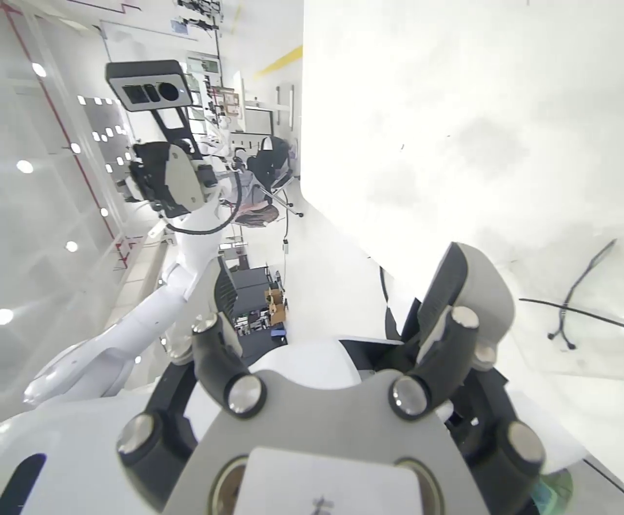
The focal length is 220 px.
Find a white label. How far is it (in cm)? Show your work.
Position in the image: (280, 482)
Edge pixels: (243, 481), (417, 481)
Span in the image = 417 − 243 = 174 px
True span ≈ 3.5 cm
Depth = focal length × true span / span in the image = 220 × 3.5 / 174 = 4.4 cm
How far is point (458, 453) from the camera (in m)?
0.05
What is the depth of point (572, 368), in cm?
18.3
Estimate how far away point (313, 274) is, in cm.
281.1
